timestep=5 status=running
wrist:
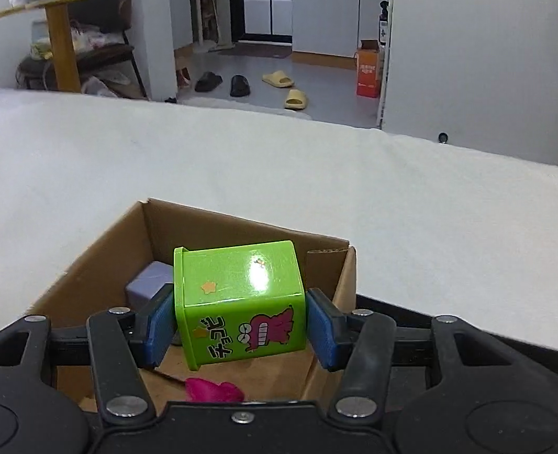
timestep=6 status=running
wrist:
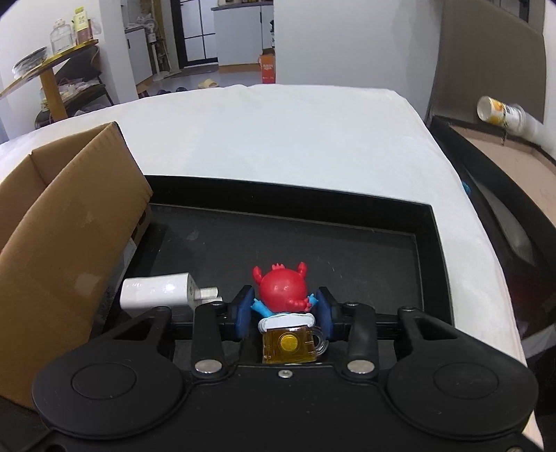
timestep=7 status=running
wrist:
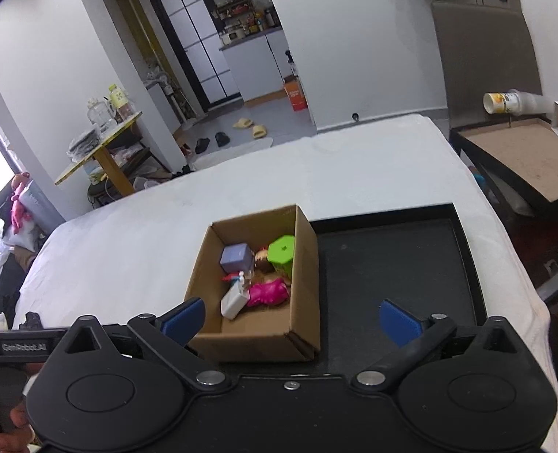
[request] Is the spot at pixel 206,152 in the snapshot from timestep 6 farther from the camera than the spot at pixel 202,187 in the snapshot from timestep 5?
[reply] No
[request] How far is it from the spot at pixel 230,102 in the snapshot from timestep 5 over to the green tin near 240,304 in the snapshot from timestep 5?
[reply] 1.86 m
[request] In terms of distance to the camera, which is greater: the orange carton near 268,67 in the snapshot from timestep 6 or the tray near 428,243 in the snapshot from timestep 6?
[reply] The orange carton
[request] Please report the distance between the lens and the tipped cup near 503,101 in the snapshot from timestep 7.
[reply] 0.49 m
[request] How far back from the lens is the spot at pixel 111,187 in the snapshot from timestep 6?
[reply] 0.14 m
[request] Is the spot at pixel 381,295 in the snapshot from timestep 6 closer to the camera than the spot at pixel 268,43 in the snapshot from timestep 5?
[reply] Yes
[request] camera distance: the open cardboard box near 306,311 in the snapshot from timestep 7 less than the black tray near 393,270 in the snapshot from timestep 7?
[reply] Yes
